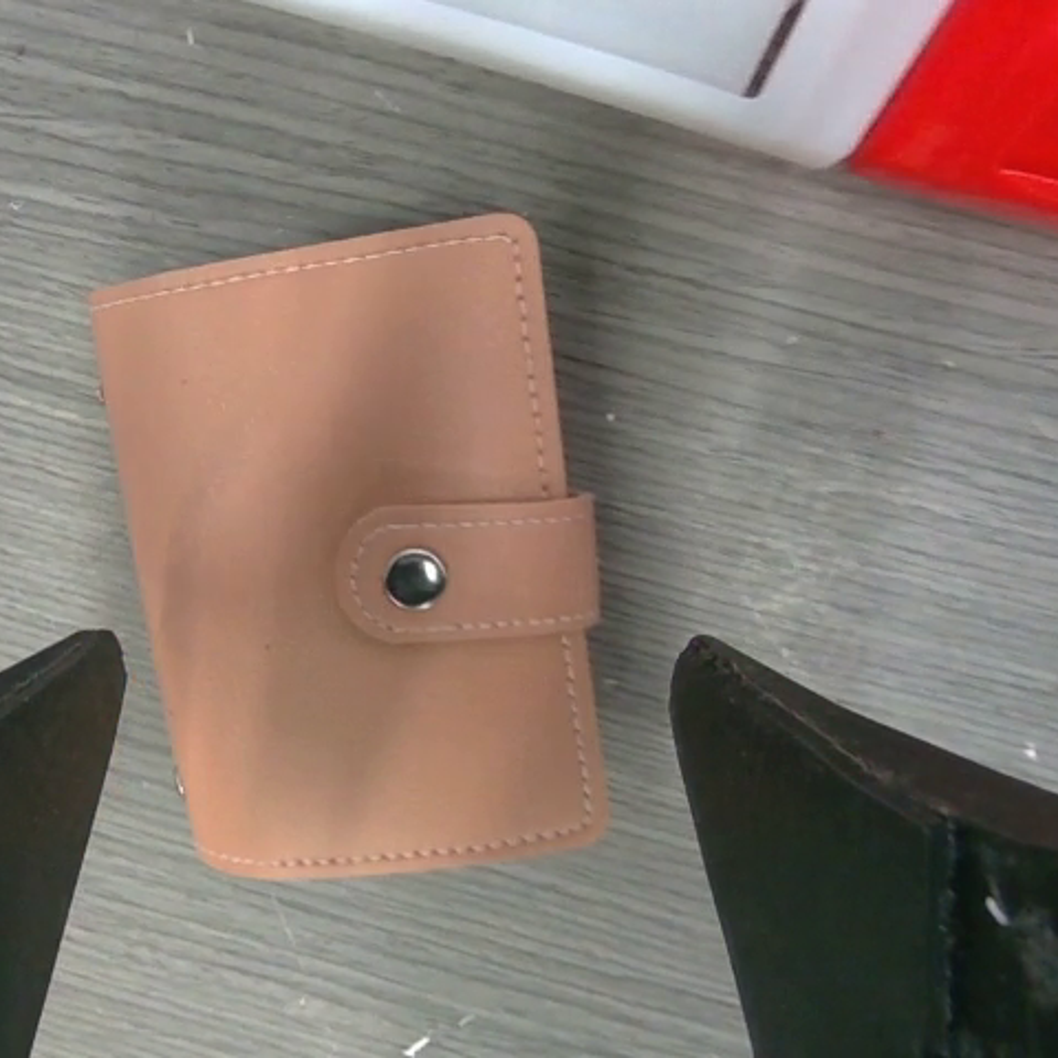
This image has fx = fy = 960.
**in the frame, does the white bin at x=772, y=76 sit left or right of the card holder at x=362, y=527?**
right

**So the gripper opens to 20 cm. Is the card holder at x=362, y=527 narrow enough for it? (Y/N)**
Y

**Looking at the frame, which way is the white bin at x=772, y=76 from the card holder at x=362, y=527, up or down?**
up

